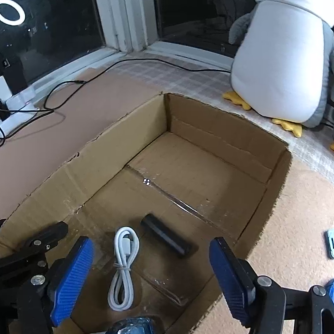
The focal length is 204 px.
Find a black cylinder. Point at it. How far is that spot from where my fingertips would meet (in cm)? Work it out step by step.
Where the fingertips would meet: pixel (152, 242), depth ≈ 12.9 cm
Black cylinder: pixel (166, 235), depth ≈ 18.3 cm
Forward = object depth - fingertip depth = 18.3 - 12.9 = 5.4 cm
Right of the fingertips ≈ 1.3 cm
Down from the fingertips ≈ 0.8 cm
Total distance = √(forward² + right² + down²) = √(5.4² + 1.3² + 0.8²) = 5.6 cm
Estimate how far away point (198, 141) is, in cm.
24.7
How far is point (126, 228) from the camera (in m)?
0.181
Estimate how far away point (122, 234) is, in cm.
17.7
